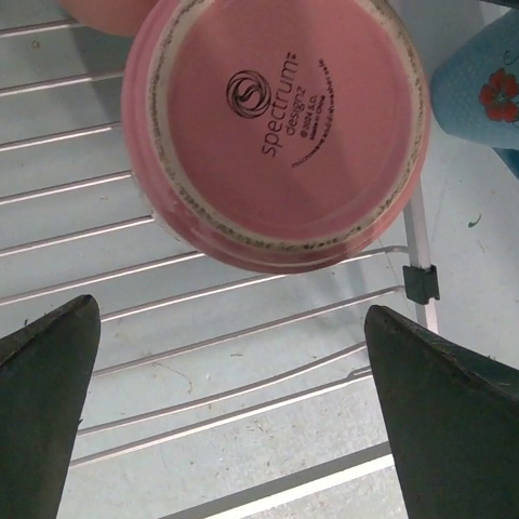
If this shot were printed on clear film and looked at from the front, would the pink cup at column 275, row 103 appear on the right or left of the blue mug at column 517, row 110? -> Left
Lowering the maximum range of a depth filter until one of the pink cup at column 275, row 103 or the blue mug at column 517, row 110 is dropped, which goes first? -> The blue mug
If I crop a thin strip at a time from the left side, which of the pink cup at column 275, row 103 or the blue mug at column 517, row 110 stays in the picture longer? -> The blue mug
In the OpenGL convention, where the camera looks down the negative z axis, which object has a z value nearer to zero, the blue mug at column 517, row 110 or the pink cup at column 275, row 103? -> The pink cup
